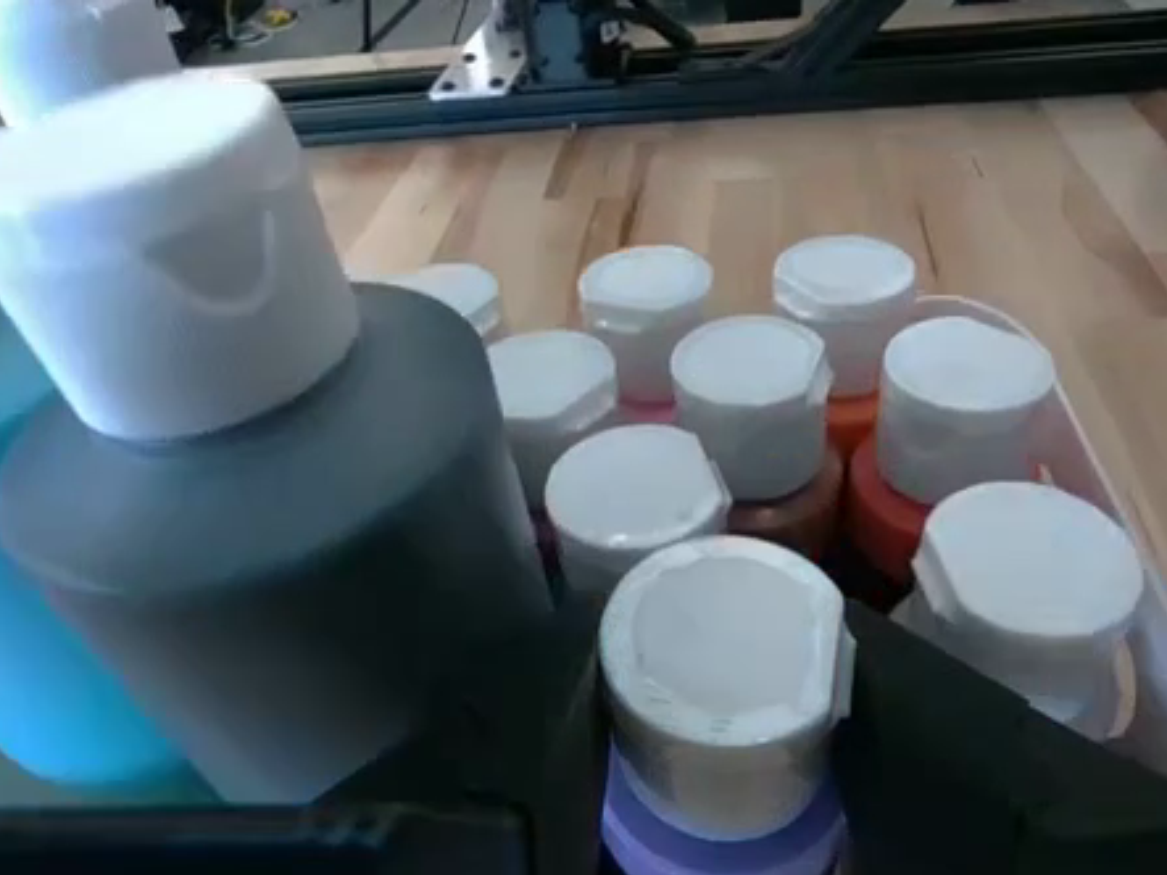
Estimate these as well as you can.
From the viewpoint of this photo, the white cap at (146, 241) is 5.9 centimetres away.
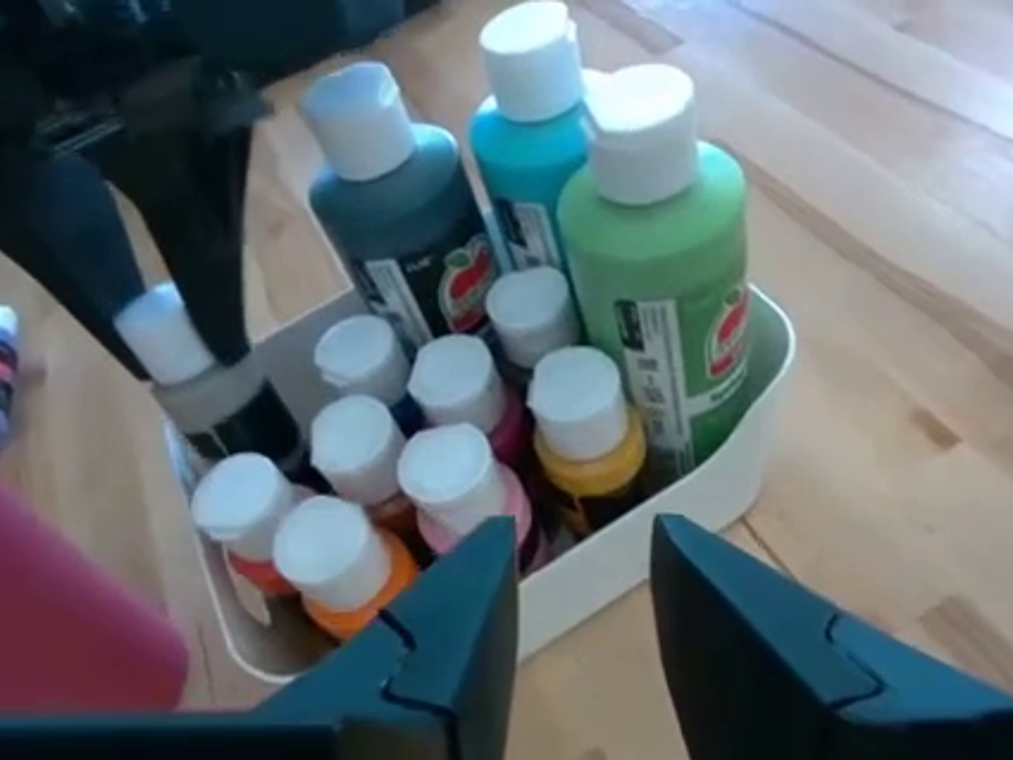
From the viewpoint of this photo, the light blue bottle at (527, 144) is 22.7 centimetres away.
